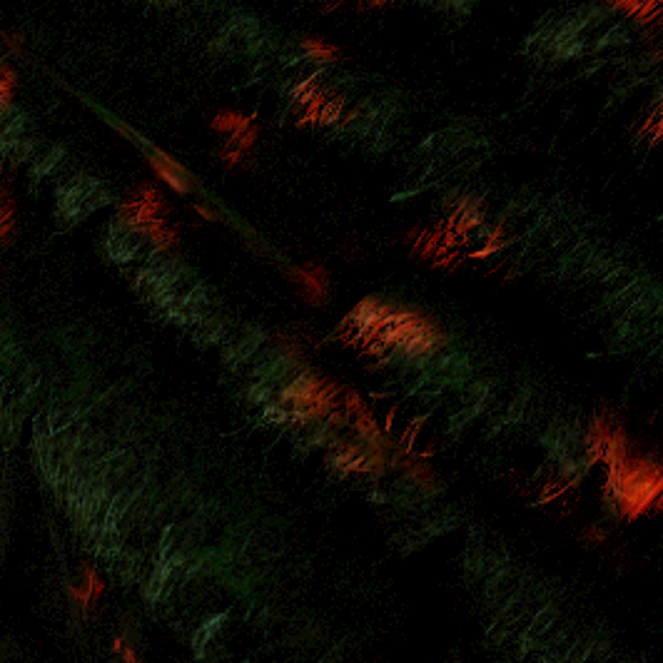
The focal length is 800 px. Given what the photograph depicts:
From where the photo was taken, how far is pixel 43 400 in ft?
12.1

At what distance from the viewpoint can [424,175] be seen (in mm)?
3287

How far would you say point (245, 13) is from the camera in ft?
12.3

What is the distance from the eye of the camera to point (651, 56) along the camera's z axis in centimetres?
322

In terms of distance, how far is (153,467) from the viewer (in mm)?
3508

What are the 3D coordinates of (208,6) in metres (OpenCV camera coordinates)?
(-0.63, -1.66, 3.78)

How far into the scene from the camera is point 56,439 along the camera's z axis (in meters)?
3.67

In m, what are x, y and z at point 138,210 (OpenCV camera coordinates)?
(-0.92, -0.58, 3.63)

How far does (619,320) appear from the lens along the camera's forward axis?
10.3ft

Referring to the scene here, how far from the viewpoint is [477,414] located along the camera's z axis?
10.0 ft

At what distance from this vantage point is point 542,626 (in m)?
2.96

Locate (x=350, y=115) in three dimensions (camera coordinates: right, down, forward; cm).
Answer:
(7, -96, 343)

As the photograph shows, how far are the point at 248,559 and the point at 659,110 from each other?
239 centimetres
